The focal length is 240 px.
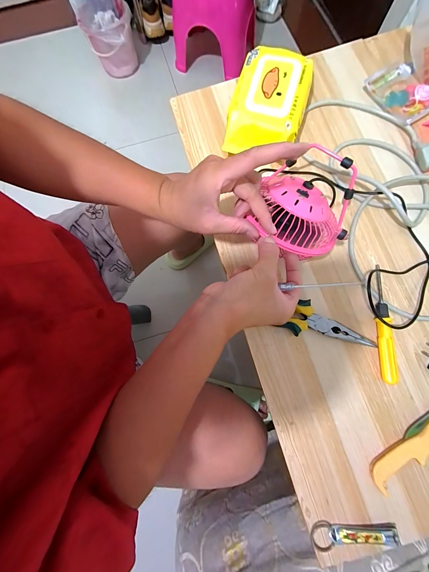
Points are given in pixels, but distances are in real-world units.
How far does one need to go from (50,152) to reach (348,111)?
1.449 ft

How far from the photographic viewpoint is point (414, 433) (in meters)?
0.291

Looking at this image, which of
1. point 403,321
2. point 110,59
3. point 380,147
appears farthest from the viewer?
point 110,59

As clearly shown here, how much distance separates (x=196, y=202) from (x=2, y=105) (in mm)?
202

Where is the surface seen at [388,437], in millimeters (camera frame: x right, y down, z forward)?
(219, 190, 298)

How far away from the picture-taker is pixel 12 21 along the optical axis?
137.0 centimetres

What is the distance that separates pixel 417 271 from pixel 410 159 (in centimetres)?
17.3

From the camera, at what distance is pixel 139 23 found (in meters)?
1.110

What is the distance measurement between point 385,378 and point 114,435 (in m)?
0.319

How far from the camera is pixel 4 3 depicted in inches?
52.00

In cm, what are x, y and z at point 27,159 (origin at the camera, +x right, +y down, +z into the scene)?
(-19.0, -12.8, 24.1)

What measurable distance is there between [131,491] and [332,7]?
193.9 cm

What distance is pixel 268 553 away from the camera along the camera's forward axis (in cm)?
34.6

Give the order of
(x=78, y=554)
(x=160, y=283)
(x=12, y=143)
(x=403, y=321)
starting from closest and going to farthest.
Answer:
(x=78, y=554)
(x=12, y=143)
(x=403, y=321)
(x=160, y=283)

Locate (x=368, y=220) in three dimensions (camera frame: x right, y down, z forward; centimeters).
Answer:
(22.8, -9.7, 35.2)

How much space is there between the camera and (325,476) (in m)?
0.294

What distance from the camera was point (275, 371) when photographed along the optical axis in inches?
12.58

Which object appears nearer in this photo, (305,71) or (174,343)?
(174,343)

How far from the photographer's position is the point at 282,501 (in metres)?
0.399

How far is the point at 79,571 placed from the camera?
164 millimetres

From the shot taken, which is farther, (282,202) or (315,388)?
(315,388)

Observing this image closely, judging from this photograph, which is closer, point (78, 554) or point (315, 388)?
point (78, 554)

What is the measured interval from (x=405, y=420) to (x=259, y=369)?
19.2 centimetres
